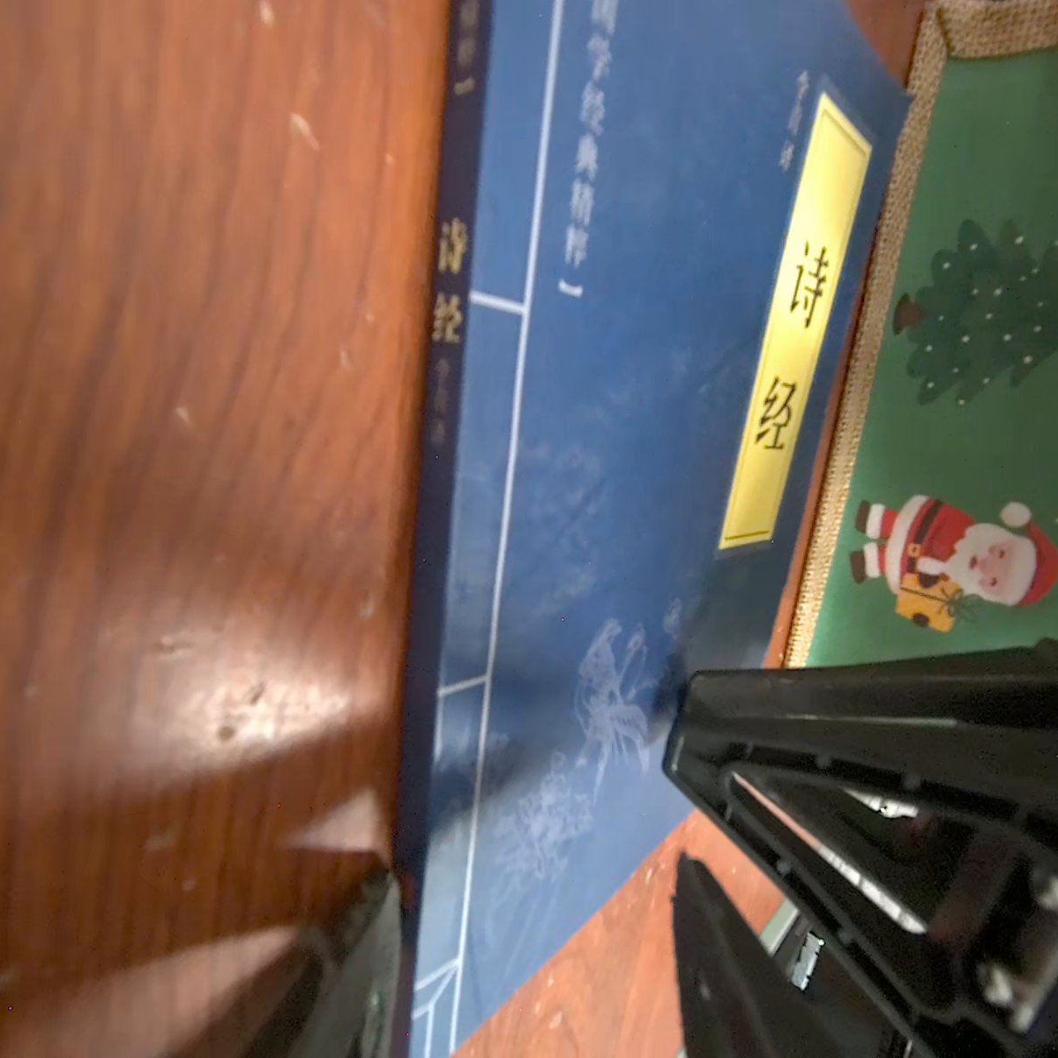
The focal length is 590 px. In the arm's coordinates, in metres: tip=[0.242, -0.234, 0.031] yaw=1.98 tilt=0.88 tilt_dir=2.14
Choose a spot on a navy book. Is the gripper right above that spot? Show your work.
Navy book: pixel (669, 145)
Going straight down, the gripper lands at: (484, 831)
Offset right in the image ≈ 0.042 m
Offset up in the image ≈ 0.104 m
Image right, in the arm's axes = (cos(yaw), sin(yaw)) = (cos(1.98), sin(1.98)) = (-0.398, 0.917)
Image up, in the arm's axes = (-sin(yaw), cos(yaw)) = (-0.917, -0.398)
Move = offset right * image right + offset up * image up = 0.042 * (-0.398, 0.917) + 0.104 * (-0.917, -0.398) = (-0.112, -0.003) m
Target = tip + move = (0.242, -0.234) + (-0.112, -0.003) = (0.130, -0.237) m
Length of the move = sqrt((-0.112)^2 + (-0.003)^2) = 0.112 m
Lined up (within 0.02 m)? 0.112 >= 0.02, so no
